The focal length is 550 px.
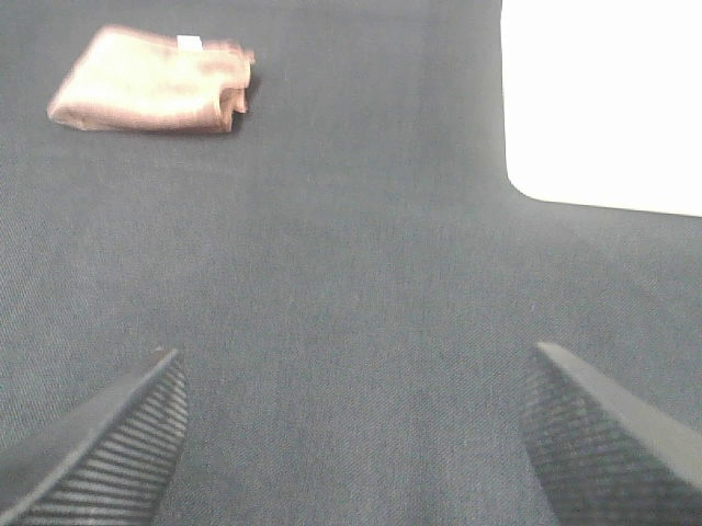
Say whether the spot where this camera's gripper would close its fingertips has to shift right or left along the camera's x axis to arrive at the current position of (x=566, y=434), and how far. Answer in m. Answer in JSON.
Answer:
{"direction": "right", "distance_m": 0.039}

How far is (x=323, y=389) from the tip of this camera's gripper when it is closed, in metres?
0.259

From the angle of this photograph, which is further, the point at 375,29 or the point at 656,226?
the point at 375,29

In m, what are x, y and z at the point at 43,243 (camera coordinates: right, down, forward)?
(-0.247, 0.000, 0.444)

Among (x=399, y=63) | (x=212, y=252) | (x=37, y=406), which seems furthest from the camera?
(x=399, y=63)

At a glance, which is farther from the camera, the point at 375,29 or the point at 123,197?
the point at 375,29

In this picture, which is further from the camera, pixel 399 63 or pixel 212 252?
pixel 399 63

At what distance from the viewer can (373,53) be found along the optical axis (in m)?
0.607

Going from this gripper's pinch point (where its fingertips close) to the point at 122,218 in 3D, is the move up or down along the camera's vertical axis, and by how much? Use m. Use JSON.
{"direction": "up", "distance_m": 0.053}

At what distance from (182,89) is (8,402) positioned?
0.302 m

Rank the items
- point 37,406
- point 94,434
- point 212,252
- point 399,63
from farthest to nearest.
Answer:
1. point 399,63
2. point 212,252
3. point 37,406
4. point 94,434

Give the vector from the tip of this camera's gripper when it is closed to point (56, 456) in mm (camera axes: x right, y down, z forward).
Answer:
(-41, -2, -44)

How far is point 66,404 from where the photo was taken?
36.3 centimetres

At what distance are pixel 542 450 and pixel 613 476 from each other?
0.086ft

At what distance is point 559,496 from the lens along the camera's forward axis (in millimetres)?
104

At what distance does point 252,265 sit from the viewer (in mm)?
432

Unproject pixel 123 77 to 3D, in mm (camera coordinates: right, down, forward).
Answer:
(-217, -159, 528)

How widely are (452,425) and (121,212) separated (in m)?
0.316

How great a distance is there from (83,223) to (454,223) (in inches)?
12.11

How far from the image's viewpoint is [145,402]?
9.7cm

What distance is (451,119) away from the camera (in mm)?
539

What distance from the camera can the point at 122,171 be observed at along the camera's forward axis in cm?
49.4

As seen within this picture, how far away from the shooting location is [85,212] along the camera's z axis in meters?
0.465

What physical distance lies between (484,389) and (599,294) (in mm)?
124

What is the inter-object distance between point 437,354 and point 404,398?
4.0 cm

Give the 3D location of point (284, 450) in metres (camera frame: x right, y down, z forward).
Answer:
(-0.042, 0.129, 0.345)

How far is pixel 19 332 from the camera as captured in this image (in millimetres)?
396
